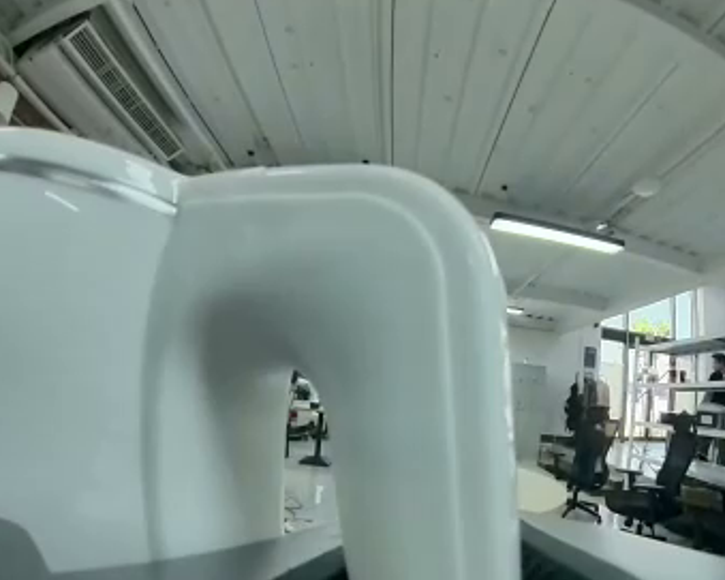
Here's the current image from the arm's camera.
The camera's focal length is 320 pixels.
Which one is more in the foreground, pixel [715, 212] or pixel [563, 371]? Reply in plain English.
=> Looks like pixel [715, 212].
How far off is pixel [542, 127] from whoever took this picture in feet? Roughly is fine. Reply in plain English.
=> The depth is 6 feet.
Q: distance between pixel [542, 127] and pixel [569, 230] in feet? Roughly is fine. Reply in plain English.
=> About 3 feet.
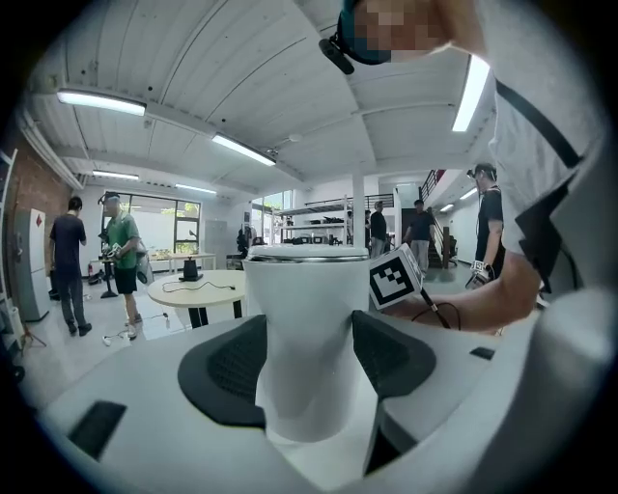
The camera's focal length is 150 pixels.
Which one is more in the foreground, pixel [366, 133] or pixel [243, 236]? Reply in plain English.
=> Looks like pixel [366, 133].
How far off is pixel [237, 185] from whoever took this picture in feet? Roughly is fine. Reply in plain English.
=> The depth is 12 feet.
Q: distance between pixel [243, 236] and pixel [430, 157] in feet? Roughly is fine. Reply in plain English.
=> About 18 feet.
